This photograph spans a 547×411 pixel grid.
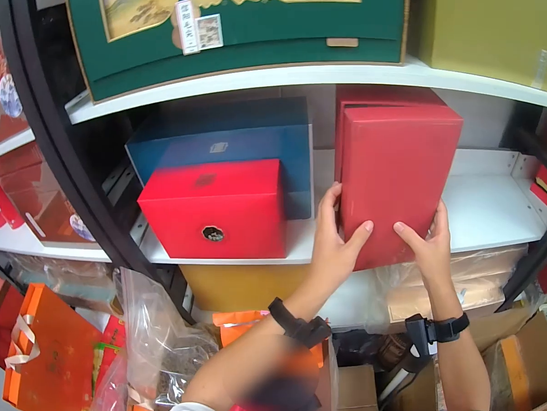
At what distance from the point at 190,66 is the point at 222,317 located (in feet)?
1.296

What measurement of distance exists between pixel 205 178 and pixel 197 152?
10.2cm

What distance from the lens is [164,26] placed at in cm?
26.0

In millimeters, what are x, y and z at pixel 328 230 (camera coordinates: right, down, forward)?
(72, 33, 362)

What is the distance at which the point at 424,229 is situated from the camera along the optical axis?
1.330 feet

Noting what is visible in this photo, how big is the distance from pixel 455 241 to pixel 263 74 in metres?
0.542

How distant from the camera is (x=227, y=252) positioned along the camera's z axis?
506mm

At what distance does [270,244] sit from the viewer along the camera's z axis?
48.7 cm

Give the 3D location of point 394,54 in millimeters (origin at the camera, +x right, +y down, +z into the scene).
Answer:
(142, -185, 279)

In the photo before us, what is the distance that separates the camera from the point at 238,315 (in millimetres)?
460

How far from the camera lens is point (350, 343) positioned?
1.418 m

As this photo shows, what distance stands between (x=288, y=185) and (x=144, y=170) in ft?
0.950

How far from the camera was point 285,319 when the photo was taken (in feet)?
1.124

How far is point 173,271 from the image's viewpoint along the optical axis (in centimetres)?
74.2

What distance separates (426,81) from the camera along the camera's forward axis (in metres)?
0.269

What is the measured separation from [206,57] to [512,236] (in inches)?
27.75

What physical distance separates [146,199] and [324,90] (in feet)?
1.241

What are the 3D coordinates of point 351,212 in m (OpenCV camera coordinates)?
(0.106, 0.010, 0.375)
